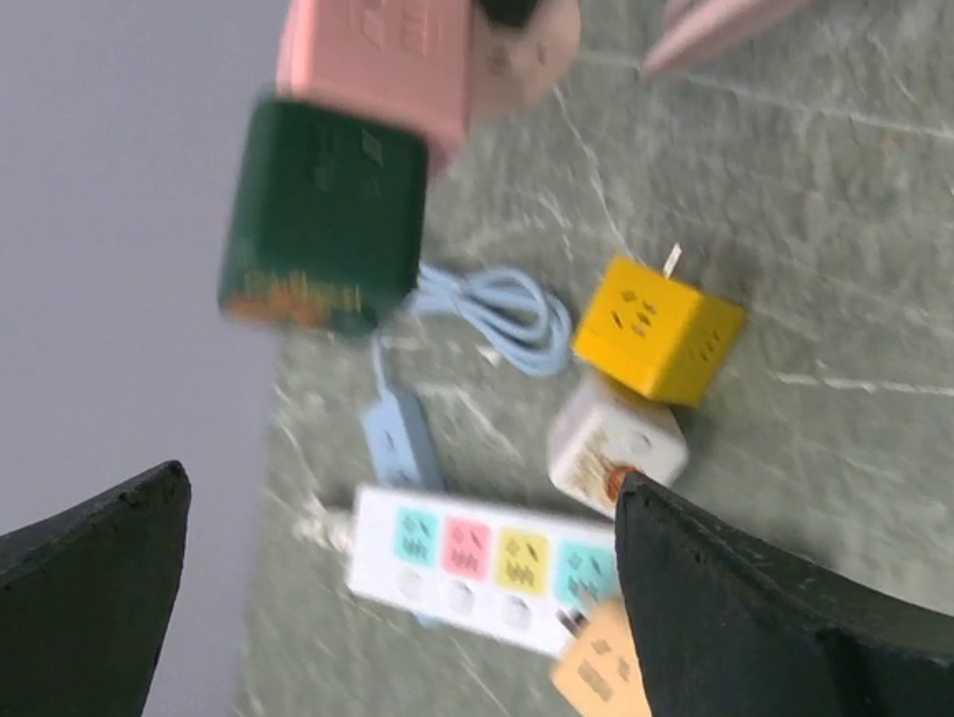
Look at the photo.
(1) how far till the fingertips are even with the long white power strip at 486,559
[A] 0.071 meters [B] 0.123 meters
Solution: [B]
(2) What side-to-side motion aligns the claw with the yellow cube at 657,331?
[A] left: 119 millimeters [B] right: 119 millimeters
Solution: [B]
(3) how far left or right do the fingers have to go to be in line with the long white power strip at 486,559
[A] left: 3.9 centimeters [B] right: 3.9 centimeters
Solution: [B]
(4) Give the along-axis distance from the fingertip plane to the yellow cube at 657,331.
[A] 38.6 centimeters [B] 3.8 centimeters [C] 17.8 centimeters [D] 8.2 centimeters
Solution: [C]
